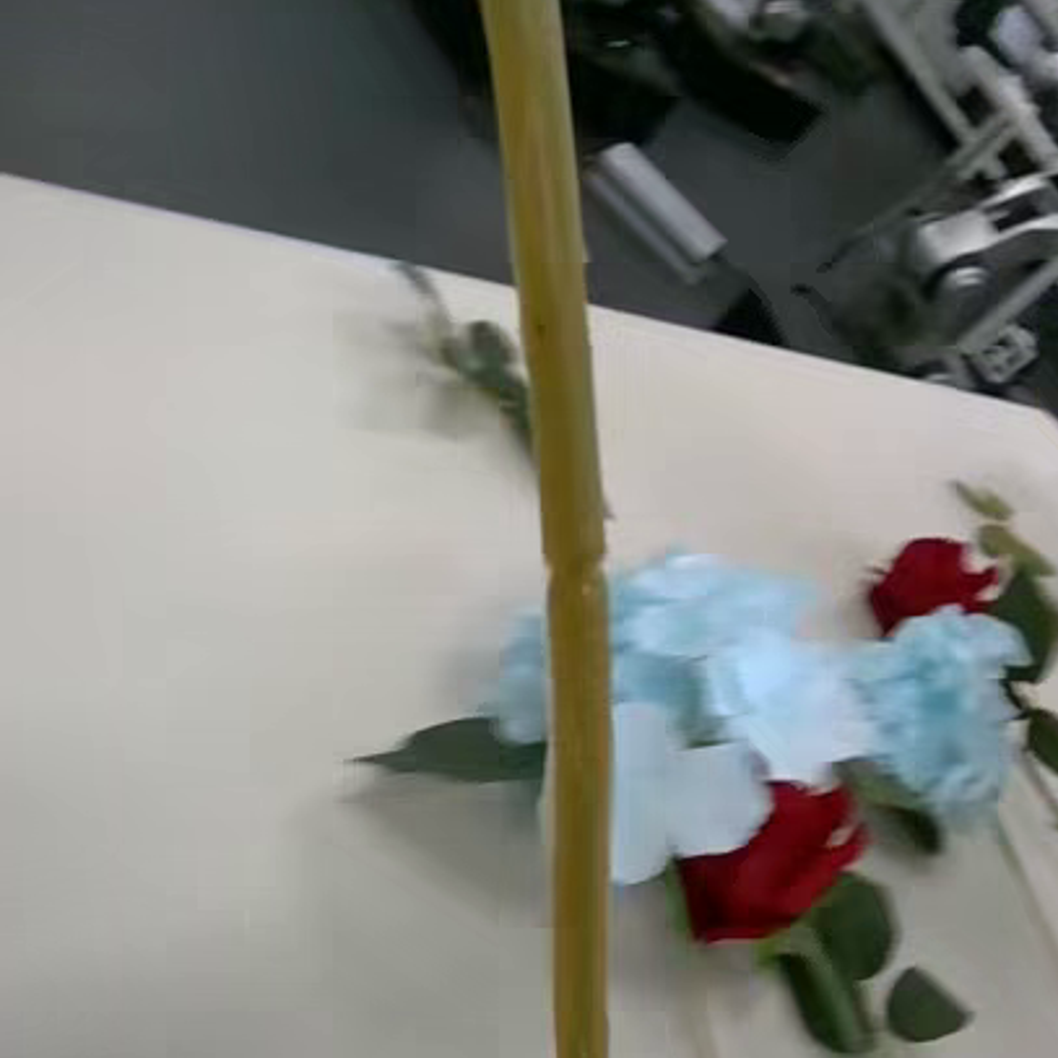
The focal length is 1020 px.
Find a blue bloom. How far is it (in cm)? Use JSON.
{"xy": [937, 705], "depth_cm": 52.0}
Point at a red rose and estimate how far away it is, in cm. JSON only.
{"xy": [804, 843], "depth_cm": 39.7}
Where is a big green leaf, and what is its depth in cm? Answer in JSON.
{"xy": [456, 749], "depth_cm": 36.7}
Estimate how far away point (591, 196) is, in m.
2.568
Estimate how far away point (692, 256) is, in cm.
261.3
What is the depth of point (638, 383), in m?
0.635
